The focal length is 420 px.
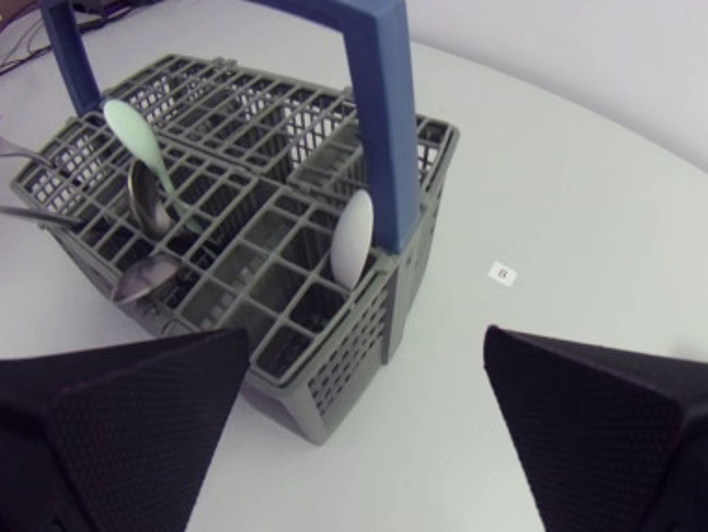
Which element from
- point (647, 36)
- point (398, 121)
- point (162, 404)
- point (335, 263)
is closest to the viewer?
point (162, 404)

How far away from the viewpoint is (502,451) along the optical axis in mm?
217

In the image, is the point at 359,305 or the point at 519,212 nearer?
the point at 359,305

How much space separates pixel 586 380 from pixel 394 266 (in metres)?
0.09

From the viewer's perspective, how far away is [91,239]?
0.17 m

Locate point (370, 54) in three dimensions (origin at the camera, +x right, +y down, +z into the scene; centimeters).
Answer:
(0.4, -5.2, 9.5)

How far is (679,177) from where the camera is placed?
335mm

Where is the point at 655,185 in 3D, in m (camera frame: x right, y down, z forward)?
(0.292, -0.072, 0.330)

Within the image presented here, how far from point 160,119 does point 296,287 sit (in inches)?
5.64

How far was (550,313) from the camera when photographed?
0.27m

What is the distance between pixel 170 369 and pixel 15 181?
211mm

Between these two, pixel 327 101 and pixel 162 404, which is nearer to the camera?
pixel 162 404

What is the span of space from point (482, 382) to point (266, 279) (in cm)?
15.6

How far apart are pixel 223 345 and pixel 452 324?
196mm

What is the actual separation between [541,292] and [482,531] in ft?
0.54

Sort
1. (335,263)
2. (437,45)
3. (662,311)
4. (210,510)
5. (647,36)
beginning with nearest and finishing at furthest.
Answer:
(335,263) < (210,510) < (662,311) < (647,36) < (437,45)

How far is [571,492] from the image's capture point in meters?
0.07

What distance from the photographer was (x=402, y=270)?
16.7cm

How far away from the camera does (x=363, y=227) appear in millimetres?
141

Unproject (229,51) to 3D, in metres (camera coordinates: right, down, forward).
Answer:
(-0.168, -0.280, 0.490)

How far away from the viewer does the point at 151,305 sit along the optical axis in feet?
0.49

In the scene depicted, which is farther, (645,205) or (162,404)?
(645,205)

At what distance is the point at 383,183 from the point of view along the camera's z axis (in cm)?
12.9
